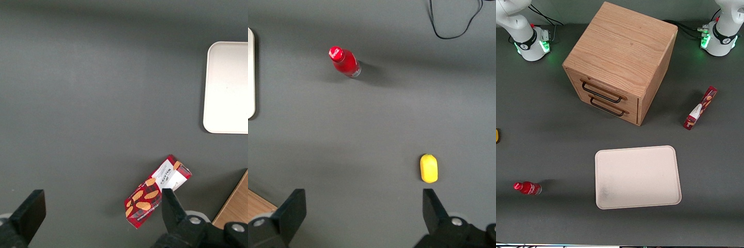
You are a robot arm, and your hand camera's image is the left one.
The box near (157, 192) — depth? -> 549mm
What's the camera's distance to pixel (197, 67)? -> 598mm
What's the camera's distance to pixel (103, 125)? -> 610mm
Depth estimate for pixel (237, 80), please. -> 603mm
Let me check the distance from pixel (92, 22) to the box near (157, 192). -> 514mm
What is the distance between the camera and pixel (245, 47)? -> 594mm
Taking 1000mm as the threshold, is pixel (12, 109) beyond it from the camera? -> no
